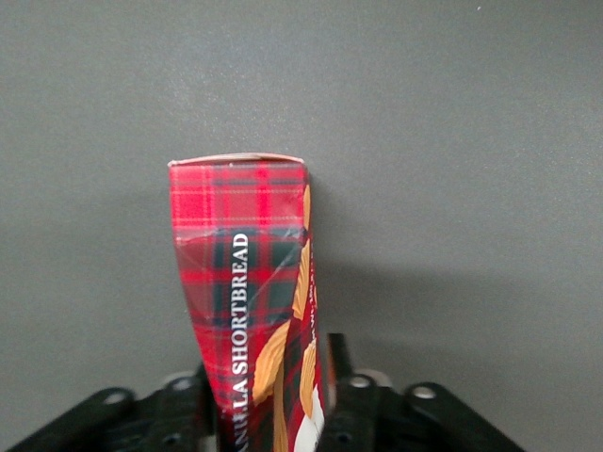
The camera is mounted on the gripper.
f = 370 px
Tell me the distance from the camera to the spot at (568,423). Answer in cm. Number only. 22.1
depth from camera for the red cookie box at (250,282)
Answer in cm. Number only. 10.5
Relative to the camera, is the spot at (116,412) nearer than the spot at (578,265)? yes
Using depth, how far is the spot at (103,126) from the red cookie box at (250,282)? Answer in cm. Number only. 15.2
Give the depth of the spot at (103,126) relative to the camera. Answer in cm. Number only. 19.9
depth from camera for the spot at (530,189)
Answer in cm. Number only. 20.8
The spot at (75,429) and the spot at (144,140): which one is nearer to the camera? spot at (75,429)
